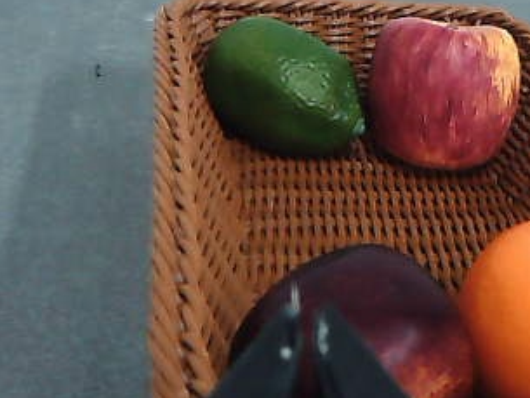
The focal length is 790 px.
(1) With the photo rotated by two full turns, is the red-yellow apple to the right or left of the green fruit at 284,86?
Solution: Right
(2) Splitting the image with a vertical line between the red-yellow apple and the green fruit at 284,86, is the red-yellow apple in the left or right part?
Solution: Right
